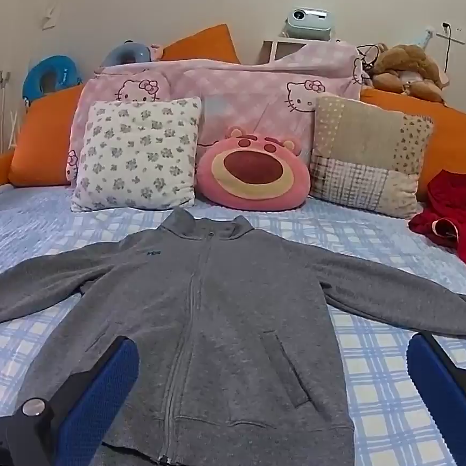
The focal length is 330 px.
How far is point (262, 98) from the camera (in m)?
1.09
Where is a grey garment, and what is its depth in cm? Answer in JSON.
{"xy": [237, 401], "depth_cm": 33.6}
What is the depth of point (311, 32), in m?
1.15
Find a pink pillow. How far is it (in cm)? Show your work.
Location: (249, 170)
Endpoints: (200, 160), (310, 184)
Apparent span = √((310 − 200)² + (184 − 160)²) = 113 px
Real span ≈ 34.9 cm
Distance = focal length × real span / apparent span = 330 × 34.9 / 113 = 101.9 cm
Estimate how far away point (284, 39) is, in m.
1.13
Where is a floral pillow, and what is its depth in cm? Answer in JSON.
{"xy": [138, 151], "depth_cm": 91.5}
